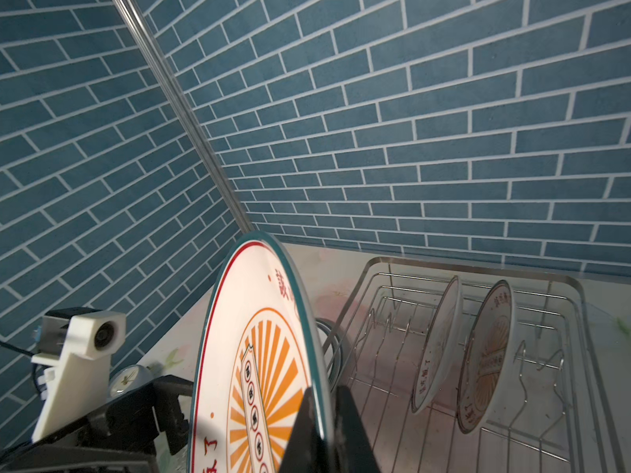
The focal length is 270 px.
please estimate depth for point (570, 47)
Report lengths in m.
roughly 0.341 m
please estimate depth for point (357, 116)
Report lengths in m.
roughly 0.543 m
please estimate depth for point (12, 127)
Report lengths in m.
roughly 0.542 m
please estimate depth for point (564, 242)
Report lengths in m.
roughly 0.474 m
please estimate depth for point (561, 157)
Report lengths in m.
roughly 0.408 m
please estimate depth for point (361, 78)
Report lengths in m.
roughly 0.499 m
